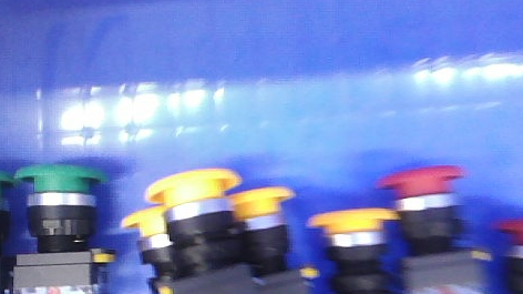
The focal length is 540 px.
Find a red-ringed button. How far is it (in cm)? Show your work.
Position in the image: (428, 180)
Endpoints: (379, 186), (462, 176)
Span in the image = √((462 − 379)² + (186 − 176)²) = 84 px
True span ≈ 3.6 cm
Depth = focal length × true span / span in the image = 540 × 3.6 / 84 = 23.1 cm
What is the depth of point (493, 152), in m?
0.26
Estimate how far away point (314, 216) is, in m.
0.26
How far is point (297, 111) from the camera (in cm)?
26.7
